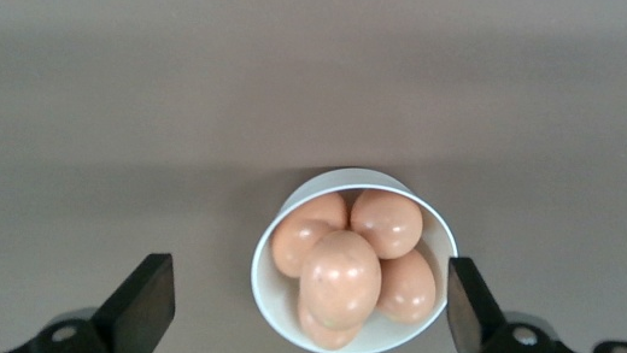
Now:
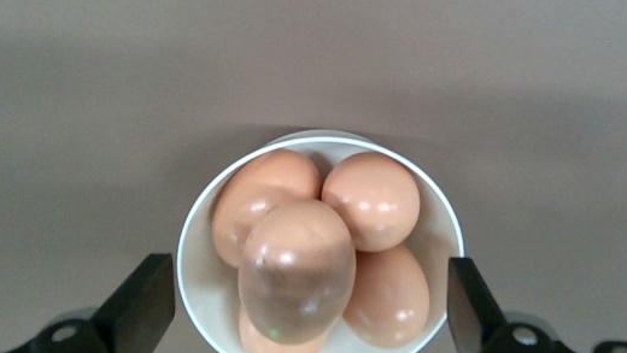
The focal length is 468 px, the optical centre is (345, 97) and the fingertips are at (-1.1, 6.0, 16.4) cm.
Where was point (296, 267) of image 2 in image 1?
[341, 280]
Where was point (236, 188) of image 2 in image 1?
[288, 222]
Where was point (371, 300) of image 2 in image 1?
[393, 292]
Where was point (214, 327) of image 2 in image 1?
[281, 320]
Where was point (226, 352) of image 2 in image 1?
[291, 337]
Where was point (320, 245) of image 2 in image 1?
[355, 264]
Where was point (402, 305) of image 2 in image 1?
[416, 294]
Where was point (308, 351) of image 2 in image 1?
[351, 332]
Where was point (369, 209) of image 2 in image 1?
[386, 231]
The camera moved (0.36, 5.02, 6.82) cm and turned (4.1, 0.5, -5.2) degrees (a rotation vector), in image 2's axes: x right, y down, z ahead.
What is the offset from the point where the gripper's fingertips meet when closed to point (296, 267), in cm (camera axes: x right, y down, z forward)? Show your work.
In image 1: (341, 280)
Lens distortion: small
Corrected for the turn = (341, 280) rotated by (-4.1, -0.5, 5.2) degrees = (318, 318)
Disparity in y = 318 - 267 = 51 px
Pixels from centre = 318 - 97 = 221 px
Depth = (focal length * move down - pixels from centre * move ahead) / disparity = (468 * 5.02 - 221 * 6.82) / 51 = (2349.36 - 1507.22) / 51 = 842.14 / 51 = 16.5 cm
Right of the camera = (x - centre x) * depth / focal length = (296 - 345) * 16.5 / 468 = -1.7 cm
Down from the camera = (y - centre y) * depth / focal length = (267 - 97) * 16.5 / 468 = 6.0 cm
Offset = (right, down, depth) - fingertips = (-1.7, 6.0, 16.5) - (-1.1, 6.0, 16.4) = (-0.6, 0.0, 0.1) cm
Between the fingers? yes
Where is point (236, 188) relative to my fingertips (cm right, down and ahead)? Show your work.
In image 1: (288, 222)
Lens distortion: small
Corrected for the turn = (288, 222) rotated by (-4.1, -0.5, 5.2) degrees = (270, 253)
Disparity in y = 253 - 188 = 65 px
Pixels from centre = 253 - 97 = 156 px
Depth = (focal length * move down - pixels from centre * move ahead) / disparity = (468 * 5.02 - 156 * 6.82) / 65 = (2349.36 - 1063.92) / 65 = 1285.44 / 65 = 19.8 cm
Right of the camera = (x - centre x) * depth / focal length = (236 - 345) * 19.8 / 468 = -4.6 cm
Down from the camera = (y - centre y) * depth / focal length = (188 - 97) * 19.8 / 468 = 3.9 cm
Offset = (right, down, depth) - fingertips = (-4.6, 3.9, 19.8) - (-1.1, 6.0, 16.4) = (-3.5, -2.1, 3.4) cm
Between the fingers? no
